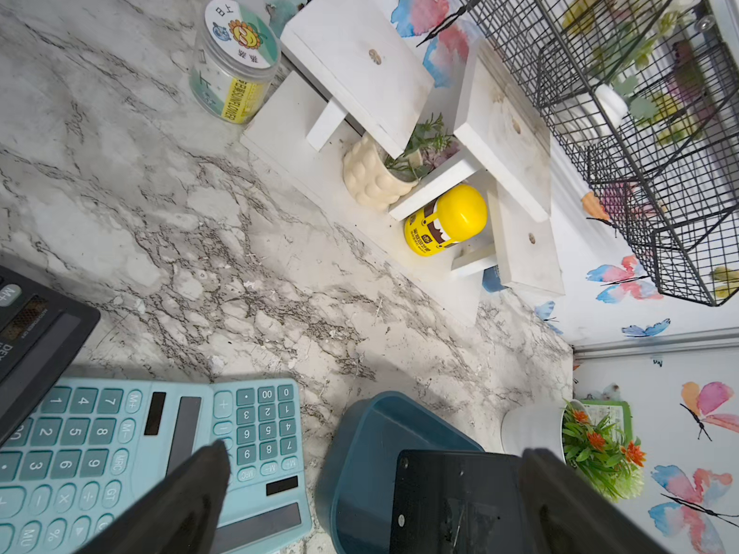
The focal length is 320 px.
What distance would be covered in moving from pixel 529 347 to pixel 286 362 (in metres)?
0.56

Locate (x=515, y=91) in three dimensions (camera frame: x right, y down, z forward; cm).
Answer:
(17.5, -20.7, 37.9)

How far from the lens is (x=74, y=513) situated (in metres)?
0.23

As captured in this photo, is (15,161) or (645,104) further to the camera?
(645,104)

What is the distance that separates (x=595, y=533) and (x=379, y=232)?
1.462 feet

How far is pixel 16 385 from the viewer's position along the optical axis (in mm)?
228

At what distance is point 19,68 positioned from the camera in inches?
11.71

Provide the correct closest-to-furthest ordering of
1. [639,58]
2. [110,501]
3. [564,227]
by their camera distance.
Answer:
[110,501], [639,58], [564,227]

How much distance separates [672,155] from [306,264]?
0.49 meters

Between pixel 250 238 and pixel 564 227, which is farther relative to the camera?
pixel 564 227

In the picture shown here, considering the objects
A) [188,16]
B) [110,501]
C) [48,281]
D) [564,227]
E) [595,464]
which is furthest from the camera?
[564,227]

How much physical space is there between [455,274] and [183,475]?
536mm

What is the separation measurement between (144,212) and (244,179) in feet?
0.38

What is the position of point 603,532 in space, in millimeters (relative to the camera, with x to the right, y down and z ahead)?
(45, 46, 60)

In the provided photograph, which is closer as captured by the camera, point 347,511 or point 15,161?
point 15,161

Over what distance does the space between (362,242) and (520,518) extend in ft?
1.16

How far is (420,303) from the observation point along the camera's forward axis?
52.8cm

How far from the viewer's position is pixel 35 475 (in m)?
0.23

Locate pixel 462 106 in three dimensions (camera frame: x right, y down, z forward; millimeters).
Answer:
(91, -156, 310)

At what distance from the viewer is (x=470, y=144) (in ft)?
1.01

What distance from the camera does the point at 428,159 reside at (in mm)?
451

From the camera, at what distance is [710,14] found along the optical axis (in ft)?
0.99

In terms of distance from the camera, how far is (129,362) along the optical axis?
0.29 metres
